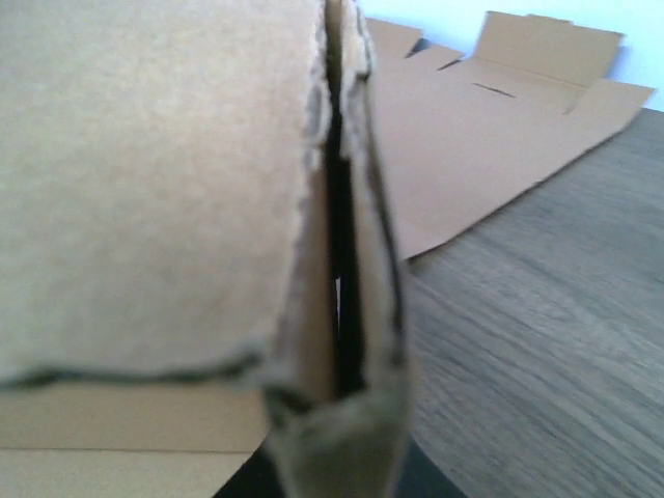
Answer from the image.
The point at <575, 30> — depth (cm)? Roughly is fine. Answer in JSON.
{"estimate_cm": 45}

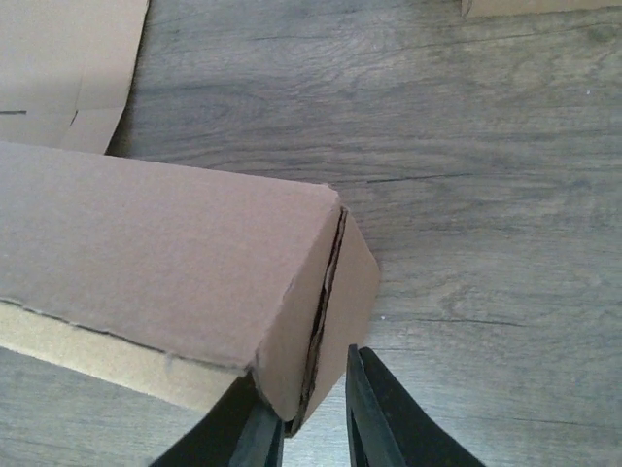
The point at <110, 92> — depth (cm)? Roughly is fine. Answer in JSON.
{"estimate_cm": 36}

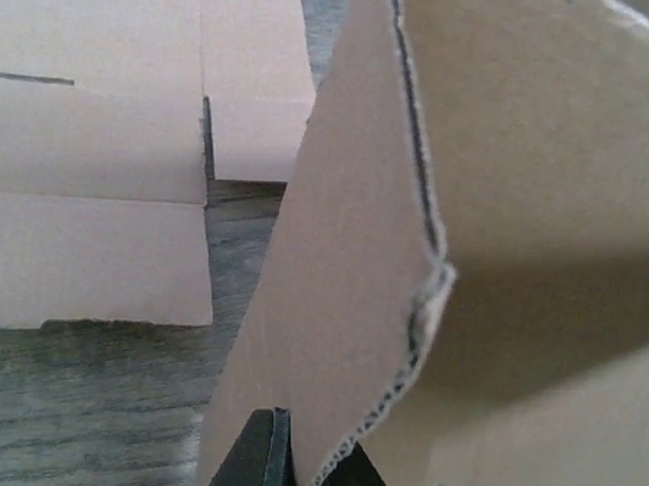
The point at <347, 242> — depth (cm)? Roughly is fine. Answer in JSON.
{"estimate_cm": 8}

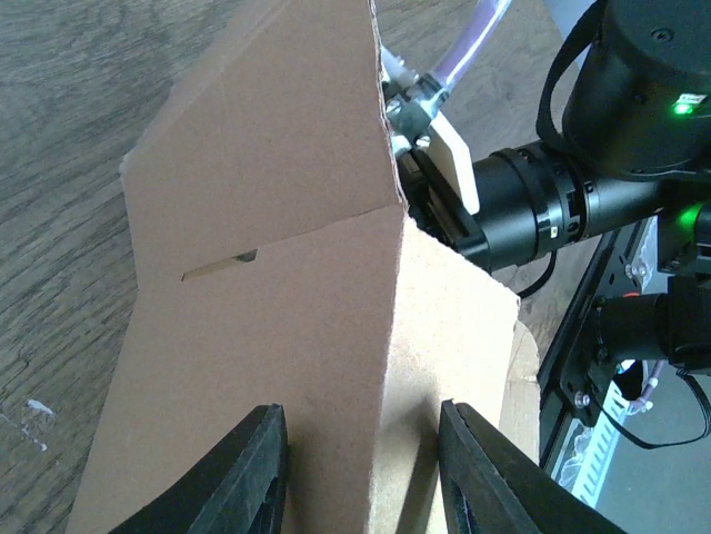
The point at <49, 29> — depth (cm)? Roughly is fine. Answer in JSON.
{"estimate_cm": 22}

